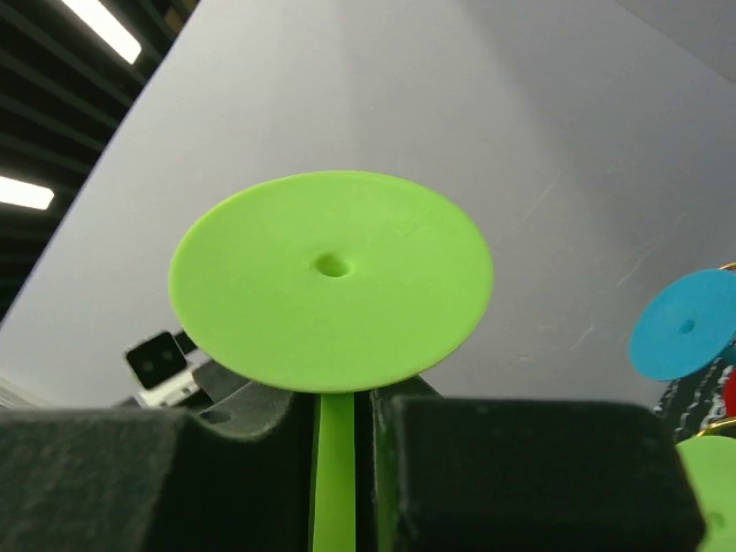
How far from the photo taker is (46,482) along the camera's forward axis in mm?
30

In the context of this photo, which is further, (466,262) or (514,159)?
(514,159)

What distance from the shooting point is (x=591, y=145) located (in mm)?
712

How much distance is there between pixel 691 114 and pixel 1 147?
99.02 inches

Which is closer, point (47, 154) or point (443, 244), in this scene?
point (443, 244)

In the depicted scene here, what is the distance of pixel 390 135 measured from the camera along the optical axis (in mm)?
707

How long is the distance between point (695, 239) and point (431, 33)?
0.54m

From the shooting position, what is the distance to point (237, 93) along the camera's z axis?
70.0 centimetres

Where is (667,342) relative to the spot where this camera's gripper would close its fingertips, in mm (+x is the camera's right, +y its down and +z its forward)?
(185, 20, 116)

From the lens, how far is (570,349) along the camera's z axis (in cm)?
72.9

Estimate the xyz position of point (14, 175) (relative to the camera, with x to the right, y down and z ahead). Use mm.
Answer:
(-1704, -504, 2150)

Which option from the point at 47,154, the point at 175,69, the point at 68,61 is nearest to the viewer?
the point at 175,69

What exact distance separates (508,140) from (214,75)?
471mm

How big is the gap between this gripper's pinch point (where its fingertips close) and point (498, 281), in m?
0.61

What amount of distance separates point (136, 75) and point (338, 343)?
2.83 m

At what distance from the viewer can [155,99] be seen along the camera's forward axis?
0.70m

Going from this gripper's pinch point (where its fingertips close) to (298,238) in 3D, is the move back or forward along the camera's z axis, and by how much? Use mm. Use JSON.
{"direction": "back", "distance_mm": 40}

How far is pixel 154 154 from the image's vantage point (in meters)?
0.70

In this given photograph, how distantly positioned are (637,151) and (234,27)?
66.4cm

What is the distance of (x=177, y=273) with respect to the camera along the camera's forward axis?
99 millimetres

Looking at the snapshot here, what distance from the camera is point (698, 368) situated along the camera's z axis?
0.759 ft

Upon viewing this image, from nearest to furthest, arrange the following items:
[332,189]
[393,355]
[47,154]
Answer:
[393,355] → [332,189] → [47,154]

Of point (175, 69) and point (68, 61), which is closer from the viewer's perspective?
point (175, 69)

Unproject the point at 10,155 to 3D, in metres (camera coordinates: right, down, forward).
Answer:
(-1.648, -0.573, 2.060)

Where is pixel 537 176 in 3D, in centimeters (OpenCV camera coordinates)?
(26.7, -16.4, 71.3)

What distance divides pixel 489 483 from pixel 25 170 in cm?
279.9

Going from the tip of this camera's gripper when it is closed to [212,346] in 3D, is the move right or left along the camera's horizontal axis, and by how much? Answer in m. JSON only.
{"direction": "left", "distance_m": 0.023}
